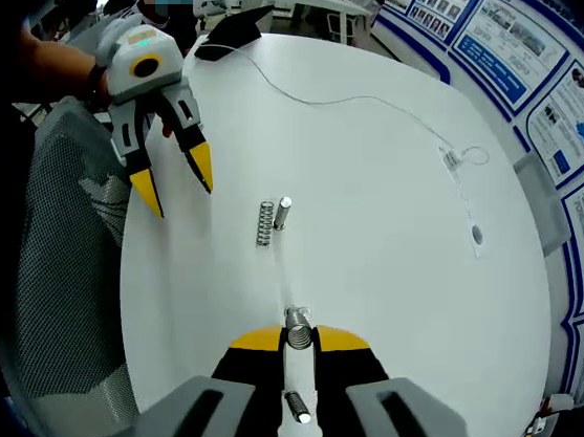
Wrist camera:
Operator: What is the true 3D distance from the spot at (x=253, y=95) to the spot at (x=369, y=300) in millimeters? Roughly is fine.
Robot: Somewhere around 379 mm.
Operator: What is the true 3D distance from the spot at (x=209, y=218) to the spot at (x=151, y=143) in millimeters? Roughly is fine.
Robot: Somewhere around 170 mm.
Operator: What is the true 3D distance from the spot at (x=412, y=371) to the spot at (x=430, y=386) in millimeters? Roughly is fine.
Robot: Somewhere around 53 mm.
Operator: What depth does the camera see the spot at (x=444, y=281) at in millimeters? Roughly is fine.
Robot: 274 mm, roughly.
